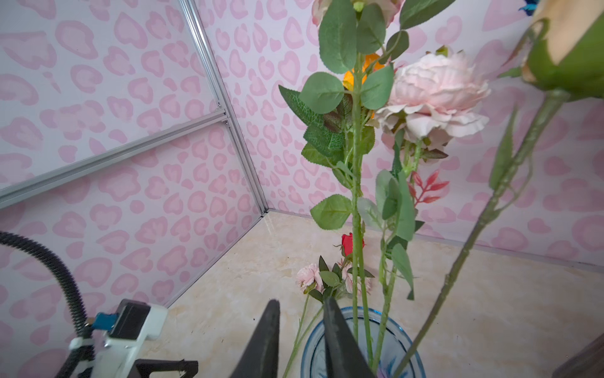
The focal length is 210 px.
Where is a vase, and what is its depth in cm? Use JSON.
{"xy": [397, 341], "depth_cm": 19.0}
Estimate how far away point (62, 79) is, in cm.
46.7
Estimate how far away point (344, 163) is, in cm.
20.3
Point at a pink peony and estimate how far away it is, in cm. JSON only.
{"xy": [439, 88], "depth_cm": 13.8}
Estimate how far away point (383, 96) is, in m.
0.17
